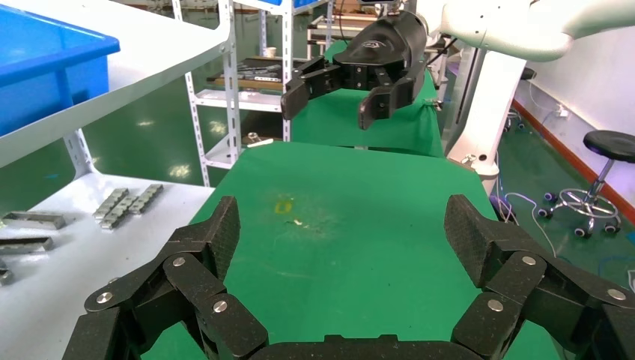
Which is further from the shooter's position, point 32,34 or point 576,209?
point 576,209

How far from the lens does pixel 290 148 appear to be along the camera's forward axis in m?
0.919

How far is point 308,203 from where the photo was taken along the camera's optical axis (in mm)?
705

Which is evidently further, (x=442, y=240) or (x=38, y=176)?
(x=38, y=176)

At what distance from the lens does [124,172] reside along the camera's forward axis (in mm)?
2544

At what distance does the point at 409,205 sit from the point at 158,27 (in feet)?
2.133

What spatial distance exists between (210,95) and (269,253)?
138.7cm

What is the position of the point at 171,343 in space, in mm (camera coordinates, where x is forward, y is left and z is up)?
(431, 195, -213)

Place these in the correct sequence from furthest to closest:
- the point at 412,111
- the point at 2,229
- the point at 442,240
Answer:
the point at 412,111 > the point at 2,229 > the point at 442,240

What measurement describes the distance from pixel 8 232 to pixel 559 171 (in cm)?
397.4

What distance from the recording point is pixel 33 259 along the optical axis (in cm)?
70.7

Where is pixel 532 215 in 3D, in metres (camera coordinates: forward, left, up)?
(2.558, -1.691, -0.250)

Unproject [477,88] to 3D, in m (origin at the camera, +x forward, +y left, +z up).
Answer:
(1.958, -0.961, 0.575)

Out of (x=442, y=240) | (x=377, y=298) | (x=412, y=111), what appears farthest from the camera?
(x=412, y=111)

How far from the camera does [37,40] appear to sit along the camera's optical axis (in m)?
0.386

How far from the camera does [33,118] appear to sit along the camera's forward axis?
314 mm

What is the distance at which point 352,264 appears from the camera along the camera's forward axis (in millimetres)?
567

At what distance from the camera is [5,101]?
28.4cm

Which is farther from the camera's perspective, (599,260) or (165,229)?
(599,260)

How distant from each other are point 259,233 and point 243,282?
0.116 meters

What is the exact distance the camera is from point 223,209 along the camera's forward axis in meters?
0.140

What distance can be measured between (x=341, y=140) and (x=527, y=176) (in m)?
2.416

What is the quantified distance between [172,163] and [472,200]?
2.484 metres
